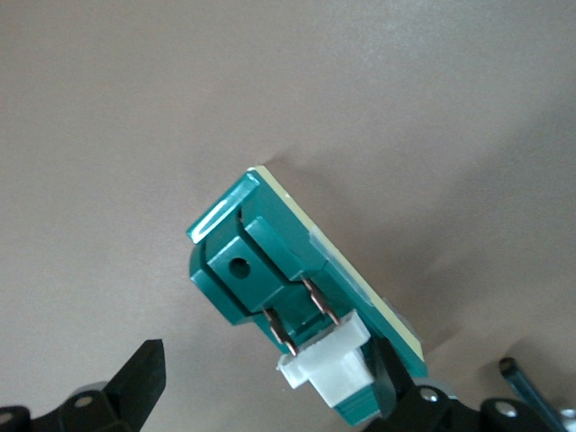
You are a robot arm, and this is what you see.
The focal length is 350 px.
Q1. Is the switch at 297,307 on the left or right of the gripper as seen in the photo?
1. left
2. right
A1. 2. right

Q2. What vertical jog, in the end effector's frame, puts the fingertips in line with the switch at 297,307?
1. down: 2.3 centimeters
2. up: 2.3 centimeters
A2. 2. up: 2.3 centimeters

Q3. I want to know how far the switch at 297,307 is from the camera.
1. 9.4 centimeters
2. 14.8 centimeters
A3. 2. 14.8 centimeters

